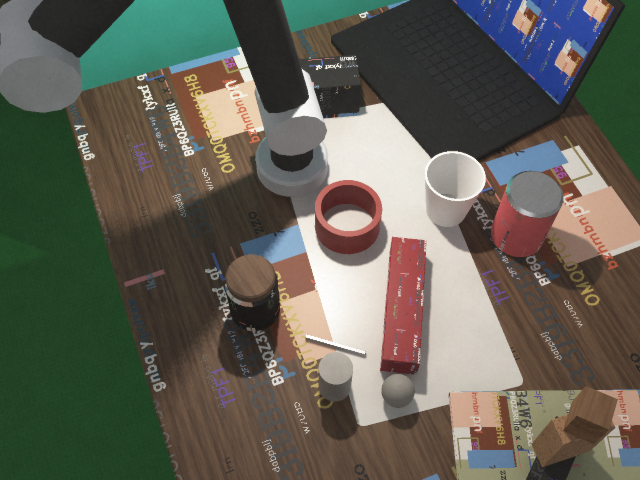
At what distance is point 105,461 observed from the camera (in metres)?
1.764

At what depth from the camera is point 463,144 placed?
1164 millimetres

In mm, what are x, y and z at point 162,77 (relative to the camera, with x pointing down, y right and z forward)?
(-261, -253, 1244)

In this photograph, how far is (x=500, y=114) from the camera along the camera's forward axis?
119.3 cm

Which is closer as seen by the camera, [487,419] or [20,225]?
[487,419]

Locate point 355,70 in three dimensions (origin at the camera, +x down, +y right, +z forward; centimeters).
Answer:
(-25.3, 5.3, 115.9)

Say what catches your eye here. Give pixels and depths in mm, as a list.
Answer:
- cup [454, 184]: 1109 mm

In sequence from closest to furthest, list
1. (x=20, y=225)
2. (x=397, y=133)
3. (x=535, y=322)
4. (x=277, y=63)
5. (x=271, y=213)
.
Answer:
(x=277, y=63)
(x=535, y=322)
(x=271, y=213)
(x=397, y=133)
(x=20, y=225)

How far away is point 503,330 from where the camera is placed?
102.1 centimetres

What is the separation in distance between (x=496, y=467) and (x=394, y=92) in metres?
0.590

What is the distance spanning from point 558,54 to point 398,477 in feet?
2.173

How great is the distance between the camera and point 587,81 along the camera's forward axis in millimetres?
2367

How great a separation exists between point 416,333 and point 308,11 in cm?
71.7

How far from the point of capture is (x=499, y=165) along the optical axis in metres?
1.159

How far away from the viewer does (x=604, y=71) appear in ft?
7.838

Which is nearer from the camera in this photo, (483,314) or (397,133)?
(483,314)

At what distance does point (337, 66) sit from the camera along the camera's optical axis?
1.163 meters

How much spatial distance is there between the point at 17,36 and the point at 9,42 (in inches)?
0.40
